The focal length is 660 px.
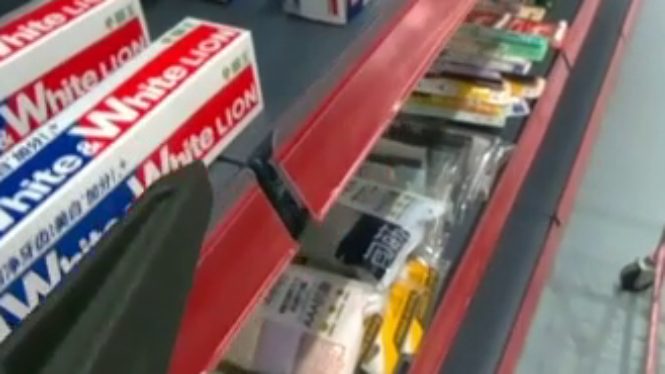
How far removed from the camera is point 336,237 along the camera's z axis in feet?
2.364

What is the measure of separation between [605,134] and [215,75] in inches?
62.48

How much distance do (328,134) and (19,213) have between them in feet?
0.490

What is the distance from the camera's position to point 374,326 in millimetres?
685

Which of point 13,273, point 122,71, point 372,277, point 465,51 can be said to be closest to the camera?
point 13,273

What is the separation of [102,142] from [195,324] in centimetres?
7.9

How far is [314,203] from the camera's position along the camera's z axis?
12.74 inches

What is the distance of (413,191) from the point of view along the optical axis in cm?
81.8

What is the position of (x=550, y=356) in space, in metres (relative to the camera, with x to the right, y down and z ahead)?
(0.423, 0.329, 1.241)

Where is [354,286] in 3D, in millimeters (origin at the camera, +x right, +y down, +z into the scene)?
(25, 102, 683)

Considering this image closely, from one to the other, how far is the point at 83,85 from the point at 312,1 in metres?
0.134

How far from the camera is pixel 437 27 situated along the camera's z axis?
17.43 inches

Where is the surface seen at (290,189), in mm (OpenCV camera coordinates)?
(-18, 1, 315)

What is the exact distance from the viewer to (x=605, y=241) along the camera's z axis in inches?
56.62

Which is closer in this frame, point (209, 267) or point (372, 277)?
point (209, 267)

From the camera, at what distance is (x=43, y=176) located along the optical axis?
0.814ft

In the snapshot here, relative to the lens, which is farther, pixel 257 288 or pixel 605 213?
pixel 605 213

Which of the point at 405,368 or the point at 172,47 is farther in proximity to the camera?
the point at 405,368

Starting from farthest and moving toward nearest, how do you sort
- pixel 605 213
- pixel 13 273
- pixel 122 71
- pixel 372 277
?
1. pixel 605 213
2. pixel 372 277
3. pixel 122 71
4. pixel 13 273

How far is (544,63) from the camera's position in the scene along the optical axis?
42.82 inches

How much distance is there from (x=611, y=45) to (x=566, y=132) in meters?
0.365

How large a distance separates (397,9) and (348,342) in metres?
0.363

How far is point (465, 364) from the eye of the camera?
111.2 cm
